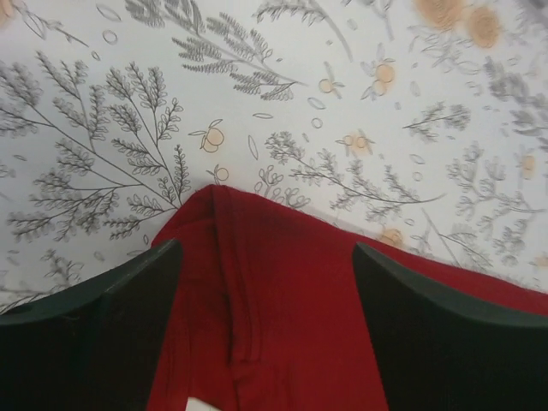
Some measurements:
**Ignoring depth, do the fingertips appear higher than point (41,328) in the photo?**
yes

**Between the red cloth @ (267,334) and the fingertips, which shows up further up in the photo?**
the fingertips

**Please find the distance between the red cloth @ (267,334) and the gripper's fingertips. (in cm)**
6.7

